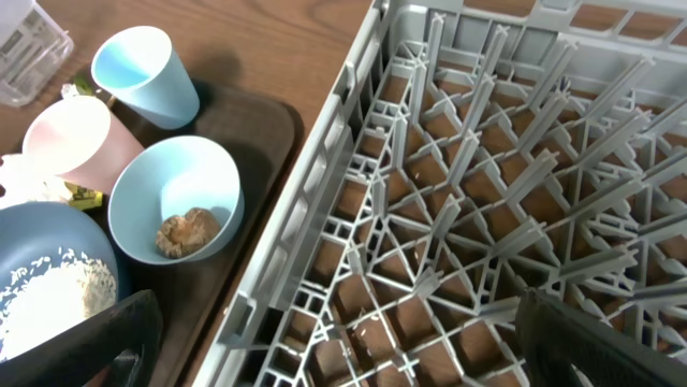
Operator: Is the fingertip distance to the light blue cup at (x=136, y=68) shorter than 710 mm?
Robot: yes
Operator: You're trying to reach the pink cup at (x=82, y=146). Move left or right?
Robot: Compared with the jaws, the pink cup at (x=82, y=146) is off to the left.
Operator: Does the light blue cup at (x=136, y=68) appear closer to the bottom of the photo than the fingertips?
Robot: No.
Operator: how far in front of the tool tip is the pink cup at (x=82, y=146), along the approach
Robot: The approach-axis offset between the TCP and the pink cup at (x=82, y=146) is 216 mm.
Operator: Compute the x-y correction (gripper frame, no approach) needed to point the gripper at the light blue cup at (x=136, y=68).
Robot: To line the gripper up with the light blue cup at (x=136, y=68) in its own frame, it should move 211 mm left and 39 mm up.
